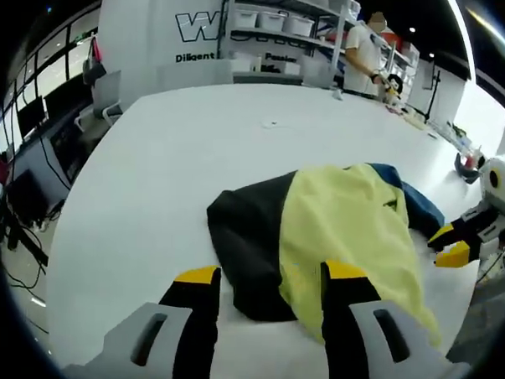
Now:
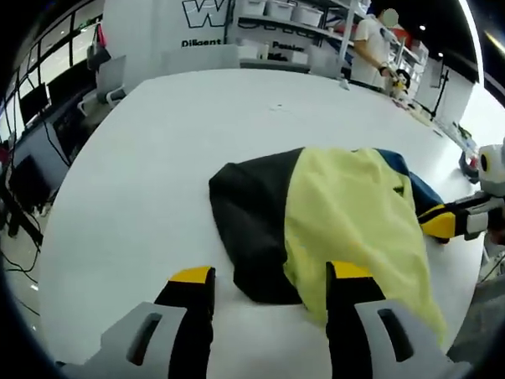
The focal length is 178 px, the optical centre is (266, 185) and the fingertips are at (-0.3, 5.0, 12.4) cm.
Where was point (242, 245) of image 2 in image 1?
[240, 270]
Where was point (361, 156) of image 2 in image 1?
[354, 173]
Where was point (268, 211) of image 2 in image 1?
[263, 236]
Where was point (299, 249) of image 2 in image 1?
[292, 269]
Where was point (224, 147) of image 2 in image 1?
[220, 171]
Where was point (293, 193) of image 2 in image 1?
[287, 216]
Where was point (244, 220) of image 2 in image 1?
[240, 246]
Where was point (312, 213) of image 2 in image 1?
[306, 236]
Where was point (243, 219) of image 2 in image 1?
[239, 245]
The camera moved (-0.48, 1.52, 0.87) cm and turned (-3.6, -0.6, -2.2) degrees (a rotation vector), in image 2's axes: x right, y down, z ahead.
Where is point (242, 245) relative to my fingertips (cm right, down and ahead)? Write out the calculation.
Match in image 1: (240, 270)
Lens distortion: too large to triangulate
Estimated depth ≈ 13.9 cm
Right of the camera ≈ -1.9 cm
Down from the camera ≈ 4.9 cm
Offset = (right, down, depth) − fingertips = (-1.9, 4.9, 13.9) − (-0.3, 5.0, 12.4) = (-1.6, -0.1, 1.5) cm
Between the fingers? maybe
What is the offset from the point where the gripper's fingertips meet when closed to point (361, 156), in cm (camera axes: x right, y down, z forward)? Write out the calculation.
Match in image 1: (354, 173)
Lens distortion: too large to triangulate
Estimated depth ≈ 24.9 cm
Right of the camera ≈ 15.0 cm
Down from the camera ≈ -4.7 cm
Offset = (right, down, depth) − fingertips = (15.0, -4.7, 24.9) − (-0.3, 5.0, 12.4) = (15.3, -9.7, 12.5) cm
Between the fingers? no
